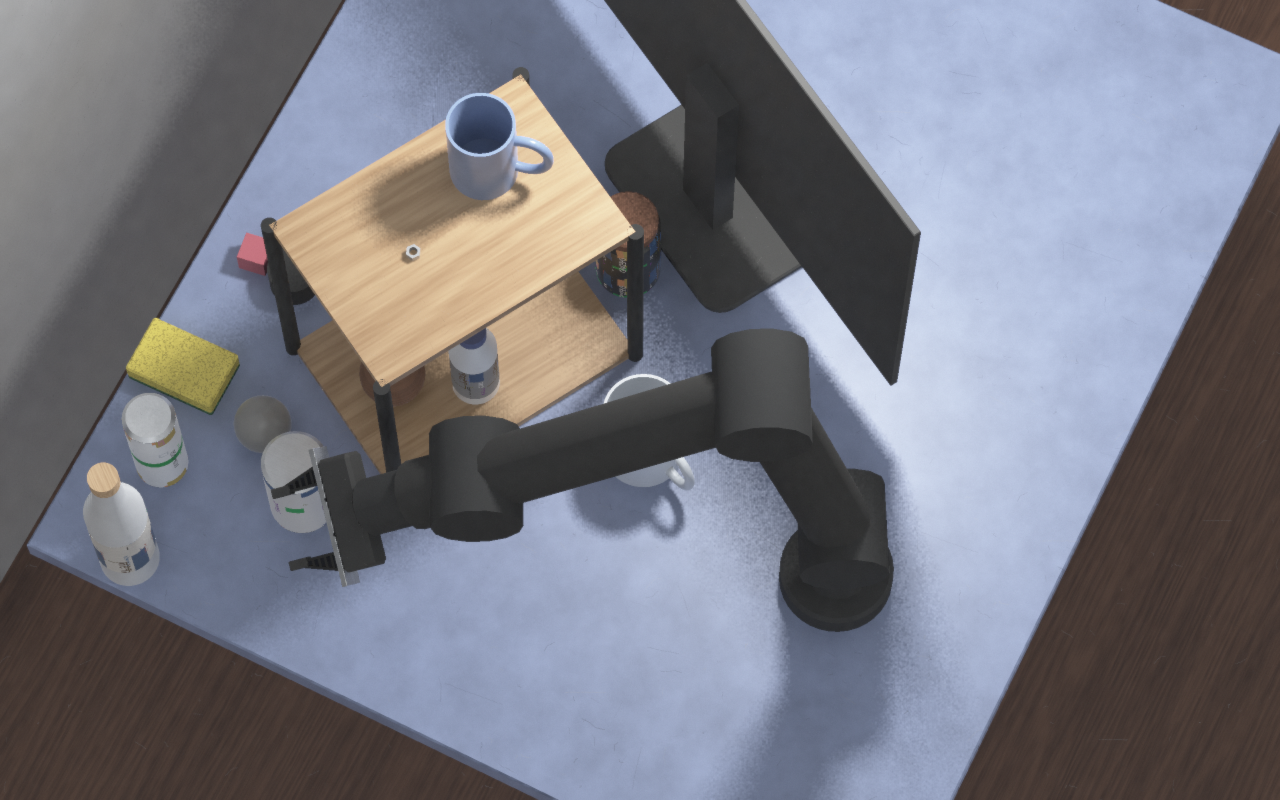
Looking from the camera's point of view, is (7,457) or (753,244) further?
(7,457)

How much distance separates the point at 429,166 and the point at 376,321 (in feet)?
0.55

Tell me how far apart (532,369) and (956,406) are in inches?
17.03

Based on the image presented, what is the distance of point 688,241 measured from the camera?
4.30m

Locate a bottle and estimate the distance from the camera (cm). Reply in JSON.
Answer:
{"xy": [475, 368], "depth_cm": 414.6}

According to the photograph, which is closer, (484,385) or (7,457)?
(484,385)

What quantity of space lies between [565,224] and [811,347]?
1.303ft

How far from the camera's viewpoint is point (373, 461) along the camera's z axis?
421.4 cm

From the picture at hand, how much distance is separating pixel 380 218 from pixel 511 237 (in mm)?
127

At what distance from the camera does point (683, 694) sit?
162.81 inches

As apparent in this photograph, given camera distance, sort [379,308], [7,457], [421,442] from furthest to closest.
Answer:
[7,457]
[421,442]
[379,308]

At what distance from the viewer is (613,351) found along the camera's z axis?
4.26 meters

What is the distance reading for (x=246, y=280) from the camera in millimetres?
4297

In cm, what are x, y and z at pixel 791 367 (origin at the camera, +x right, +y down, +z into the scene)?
(13.3, -2.9, 367.9)

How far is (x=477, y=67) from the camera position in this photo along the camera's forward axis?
14.391 ft

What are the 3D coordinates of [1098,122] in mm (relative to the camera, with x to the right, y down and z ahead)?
(479, -290, 4364)

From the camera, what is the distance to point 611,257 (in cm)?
419.9

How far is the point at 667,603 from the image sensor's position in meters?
4.17
